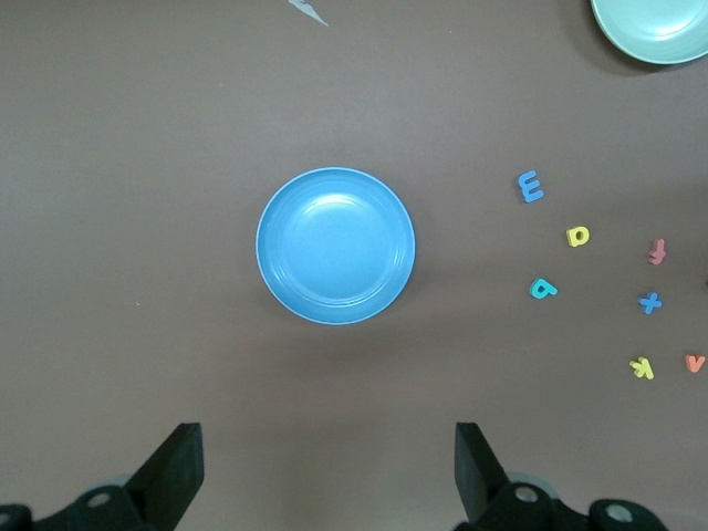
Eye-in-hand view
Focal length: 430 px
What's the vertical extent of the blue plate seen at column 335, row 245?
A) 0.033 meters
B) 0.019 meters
B
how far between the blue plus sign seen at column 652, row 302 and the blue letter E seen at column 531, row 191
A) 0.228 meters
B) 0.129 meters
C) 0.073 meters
A
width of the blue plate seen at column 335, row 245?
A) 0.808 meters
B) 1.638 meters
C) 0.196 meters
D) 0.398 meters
C
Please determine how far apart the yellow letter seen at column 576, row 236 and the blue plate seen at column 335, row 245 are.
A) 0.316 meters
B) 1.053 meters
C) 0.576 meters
A
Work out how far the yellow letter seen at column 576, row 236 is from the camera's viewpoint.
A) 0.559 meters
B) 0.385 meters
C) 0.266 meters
A
